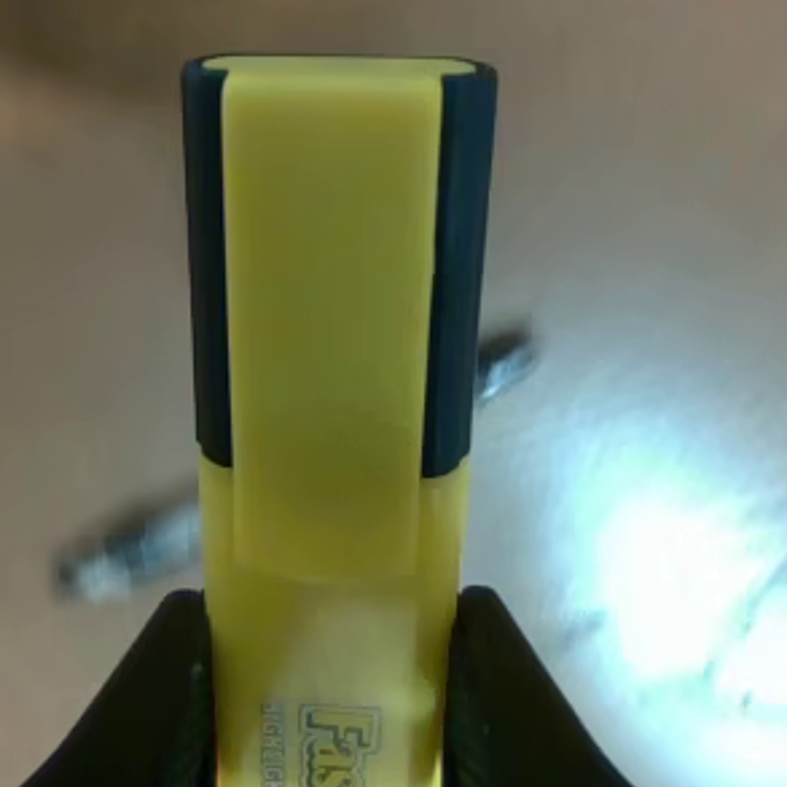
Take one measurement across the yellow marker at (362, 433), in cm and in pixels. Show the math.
Real span: about 2.2 cm
Edge pixels: (200, 433), (468, 433)
Span in the image = 468 - 200 = 268 px
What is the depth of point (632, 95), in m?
0.214
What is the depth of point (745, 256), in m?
0.223
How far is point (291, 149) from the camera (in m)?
0.062
